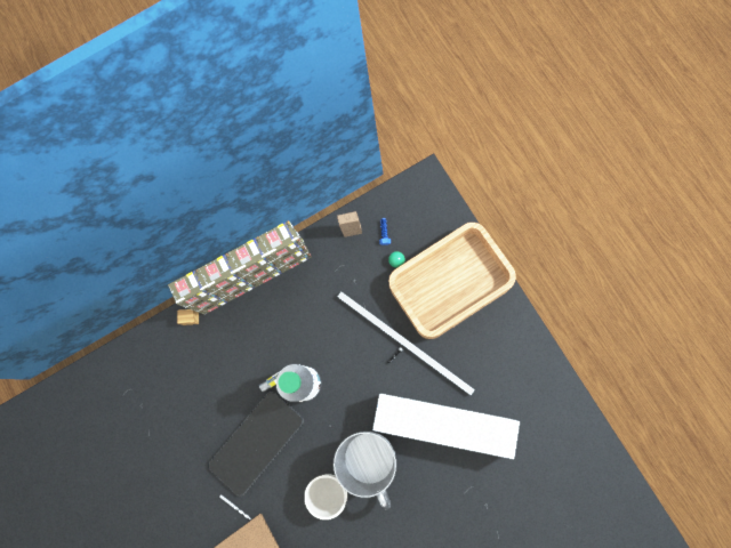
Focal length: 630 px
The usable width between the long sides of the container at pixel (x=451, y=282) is 4in.
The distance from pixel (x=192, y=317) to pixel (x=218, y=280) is 5in.
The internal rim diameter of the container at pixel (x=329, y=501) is 2in.
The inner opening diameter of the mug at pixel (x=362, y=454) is 3in.
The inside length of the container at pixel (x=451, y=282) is 6in.
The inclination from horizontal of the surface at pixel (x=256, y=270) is 90°.
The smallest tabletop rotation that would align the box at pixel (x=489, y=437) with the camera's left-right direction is 11°.
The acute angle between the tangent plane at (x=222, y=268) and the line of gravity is 90°.
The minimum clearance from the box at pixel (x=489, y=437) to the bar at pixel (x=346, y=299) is 1in.
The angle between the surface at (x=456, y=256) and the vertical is 90°.
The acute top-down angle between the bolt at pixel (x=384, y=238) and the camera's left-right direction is 86°.
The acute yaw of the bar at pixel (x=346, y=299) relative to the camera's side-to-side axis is 37°.
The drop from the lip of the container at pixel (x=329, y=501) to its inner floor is 2in.
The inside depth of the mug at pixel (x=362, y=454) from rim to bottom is 3in.
